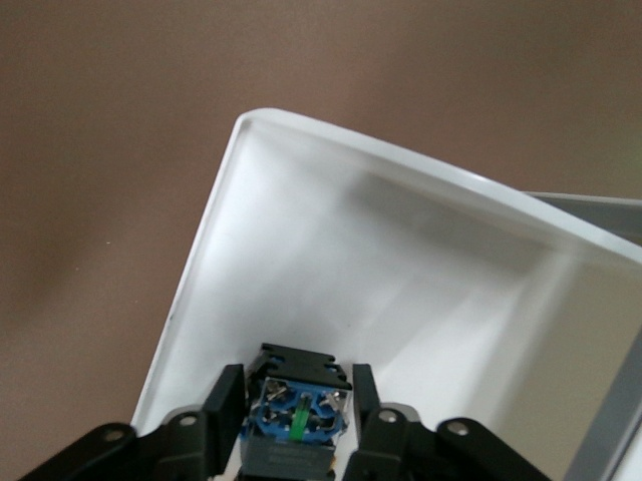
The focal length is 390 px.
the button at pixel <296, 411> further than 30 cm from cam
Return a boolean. False
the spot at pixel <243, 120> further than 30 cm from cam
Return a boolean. False
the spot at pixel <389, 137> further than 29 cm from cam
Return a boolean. True
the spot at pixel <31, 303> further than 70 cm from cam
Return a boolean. False
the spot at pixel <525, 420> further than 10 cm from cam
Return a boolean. True
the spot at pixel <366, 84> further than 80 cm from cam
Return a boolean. False
